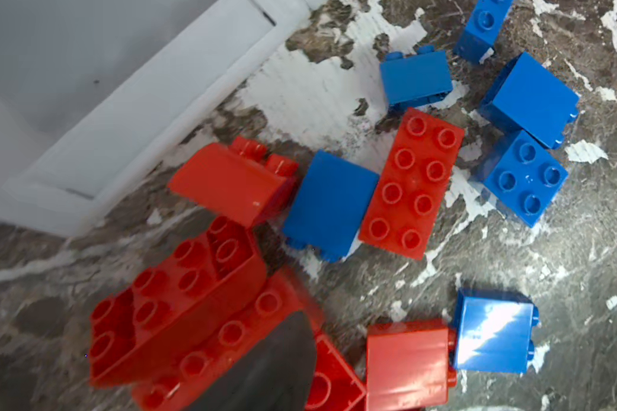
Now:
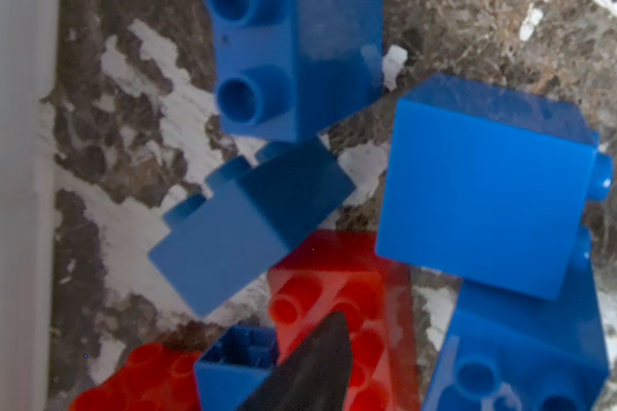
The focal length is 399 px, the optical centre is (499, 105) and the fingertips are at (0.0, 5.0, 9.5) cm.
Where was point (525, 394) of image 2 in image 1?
[542, 169]
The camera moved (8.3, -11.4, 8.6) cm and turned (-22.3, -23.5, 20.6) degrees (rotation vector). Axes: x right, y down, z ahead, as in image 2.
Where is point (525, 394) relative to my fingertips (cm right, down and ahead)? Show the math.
In image 1: (542, 169)
Lens distortion: small
With the camera's turn undone = (542, 169) rotated by (22.3, 23.5, -20.6) degrees = (722, -47)
Disparity in y = -47 - 394 = -441 px
Pixels from centre = -47 - 105 = -152 px
Depth = (focal length × move down - pixels from centre × move ahead) / disparity = (399 × (-11.4) - (-152) × 8.6) / (-441) = (-4548.6 - (-1307.2)) / (-441) = -3241.4 / (-441) = 7.4 cm
Right of the camera ≈ 0.5 cm
Down from the camera ≈ 5.0 cm
Offset = (right, down, depth) - fingertips = (0.5, 5.0, 7.4) - (0.0, 5.0, 9.5) = (0.5, 0.0, -2.1) cm
Is that point where the fingertips would close? maybe
